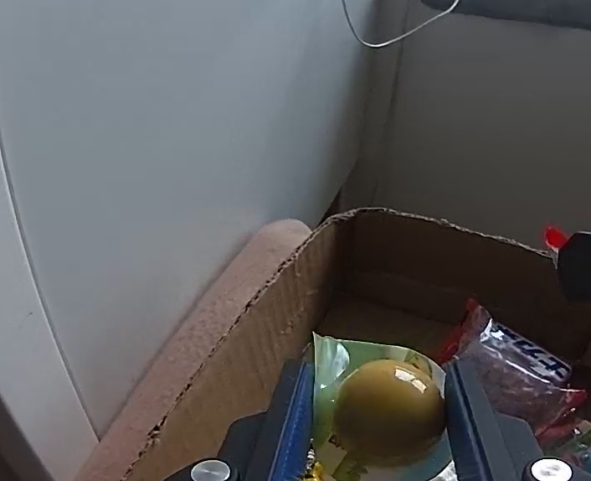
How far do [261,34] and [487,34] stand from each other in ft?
1.40

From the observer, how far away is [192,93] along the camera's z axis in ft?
0.87

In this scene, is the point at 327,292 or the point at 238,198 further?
the point at 238,198

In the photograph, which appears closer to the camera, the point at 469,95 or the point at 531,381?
the point at 531,381

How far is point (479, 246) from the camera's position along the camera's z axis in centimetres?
26.7

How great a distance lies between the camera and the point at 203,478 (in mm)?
79

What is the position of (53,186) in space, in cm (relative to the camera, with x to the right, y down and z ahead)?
(-9.2, -2.0, 17.8)

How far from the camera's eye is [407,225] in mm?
280

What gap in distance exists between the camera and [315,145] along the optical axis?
0.53m

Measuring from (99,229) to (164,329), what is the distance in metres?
0.10

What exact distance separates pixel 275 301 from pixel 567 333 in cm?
16.8

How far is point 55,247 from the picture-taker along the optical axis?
186mm

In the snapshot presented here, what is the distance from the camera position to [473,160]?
0.72 meters

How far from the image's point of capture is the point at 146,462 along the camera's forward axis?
15.2 cm

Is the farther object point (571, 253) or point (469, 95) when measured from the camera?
point (469, 95)

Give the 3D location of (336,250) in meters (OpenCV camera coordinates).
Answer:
(0.023, 0.006, 0.286)

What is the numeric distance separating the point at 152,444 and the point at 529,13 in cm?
66.5

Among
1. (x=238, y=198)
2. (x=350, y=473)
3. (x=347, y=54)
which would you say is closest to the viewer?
(x=350, y=473)

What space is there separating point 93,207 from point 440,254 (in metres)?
0.18

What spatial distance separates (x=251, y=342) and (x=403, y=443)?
0.12 meters

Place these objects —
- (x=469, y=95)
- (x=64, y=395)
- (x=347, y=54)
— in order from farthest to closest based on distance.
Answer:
(x=469, y=95)
(x=347, y=54)
(x=64, y=395)

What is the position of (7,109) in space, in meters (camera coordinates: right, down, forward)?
(-0.095, -0.041, 0.145)

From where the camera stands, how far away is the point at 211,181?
0.32m
